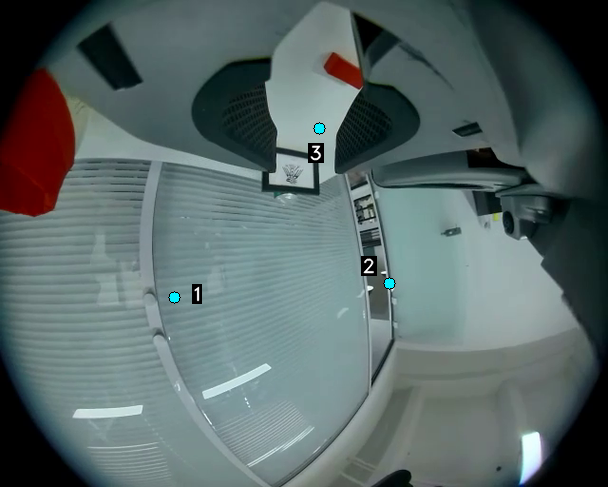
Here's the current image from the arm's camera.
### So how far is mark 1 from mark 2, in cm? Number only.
199.0

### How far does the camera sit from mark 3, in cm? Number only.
26.4

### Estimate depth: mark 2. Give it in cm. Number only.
162.6

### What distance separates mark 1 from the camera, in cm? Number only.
26.3

